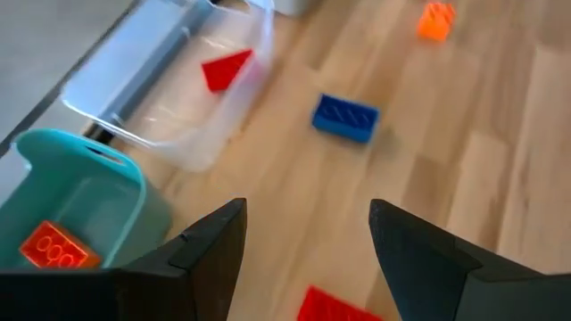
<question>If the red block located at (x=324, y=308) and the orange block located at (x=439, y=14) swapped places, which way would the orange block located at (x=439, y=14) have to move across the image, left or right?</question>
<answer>left</answer>
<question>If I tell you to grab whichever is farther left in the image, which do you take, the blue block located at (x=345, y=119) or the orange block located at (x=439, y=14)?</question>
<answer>the blue block</answer>
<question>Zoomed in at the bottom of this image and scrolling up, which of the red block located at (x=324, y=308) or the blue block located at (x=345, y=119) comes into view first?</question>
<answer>the red block</answer>
